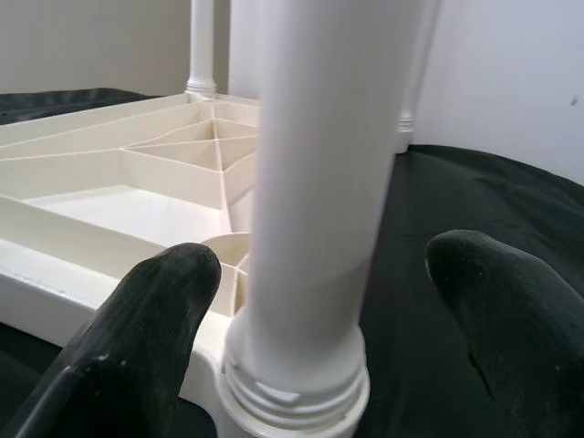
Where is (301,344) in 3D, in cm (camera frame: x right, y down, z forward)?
(0.3, 4.0, 11.3)

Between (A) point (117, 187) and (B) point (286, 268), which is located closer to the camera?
(B) point (286, 268)

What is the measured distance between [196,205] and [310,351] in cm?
23.5

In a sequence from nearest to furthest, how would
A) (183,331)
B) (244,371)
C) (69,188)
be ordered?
(183,331) → (244,371) → (69,188)

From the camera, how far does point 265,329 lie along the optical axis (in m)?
0.114

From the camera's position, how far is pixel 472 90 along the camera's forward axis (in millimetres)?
529

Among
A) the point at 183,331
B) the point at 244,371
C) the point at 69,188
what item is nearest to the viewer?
the point at 183,331

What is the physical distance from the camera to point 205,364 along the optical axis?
13.6 centimetres

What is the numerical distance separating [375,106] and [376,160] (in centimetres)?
1.4

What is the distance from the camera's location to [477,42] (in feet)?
1.658

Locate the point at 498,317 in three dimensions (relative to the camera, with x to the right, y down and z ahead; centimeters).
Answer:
(4.0, 2.0, 7.1)

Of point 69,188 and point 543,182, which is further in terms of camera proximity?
point 543,182

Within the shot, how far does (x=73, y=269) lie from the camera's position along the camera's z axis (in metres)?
0.221

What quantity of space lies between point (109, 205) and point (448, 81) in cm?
48.0

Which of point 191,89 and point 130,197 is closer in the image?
point 130,197

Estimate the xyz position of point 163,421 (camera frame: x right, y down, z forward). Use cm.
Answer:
(-2.4, 3.9, 6.8)

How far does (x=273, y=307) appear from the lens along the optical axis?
109 millimetres

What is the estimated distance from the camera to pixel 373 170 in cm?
9.4

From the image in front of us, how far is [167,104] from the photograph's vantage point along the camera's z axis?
54.8cm

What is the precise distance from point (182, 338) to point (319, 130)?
0.180 feet

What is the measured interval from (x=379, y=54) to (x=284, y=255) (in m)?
0.055

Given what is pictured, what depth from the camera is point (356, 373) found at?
4.95 inches

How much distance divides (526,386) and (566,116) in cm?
56.4
